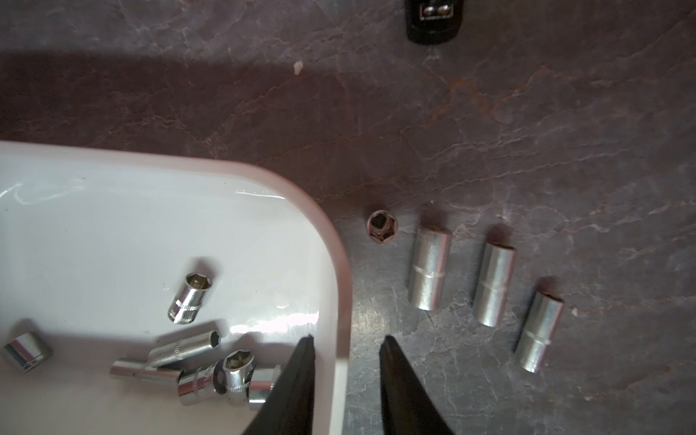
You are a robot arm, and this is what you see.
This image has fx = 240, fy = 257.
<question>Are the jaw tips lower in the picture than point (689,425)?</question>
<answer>No.</answer>
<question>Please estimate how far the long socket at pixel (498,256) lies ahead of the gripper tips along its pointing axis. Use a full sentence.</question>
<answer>Moving straight along its axis, the tool tip reaches the level of the long socket at pixel (498,256) after 2.3in.</answer>
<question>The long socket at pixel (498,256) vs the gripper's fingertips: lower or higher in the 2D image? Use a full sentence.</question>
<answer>The long socket at pixel (498,256) is higher in the 2D image.</answer>
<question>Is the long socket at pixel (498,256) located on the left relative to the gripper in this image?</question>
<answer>no</answer>
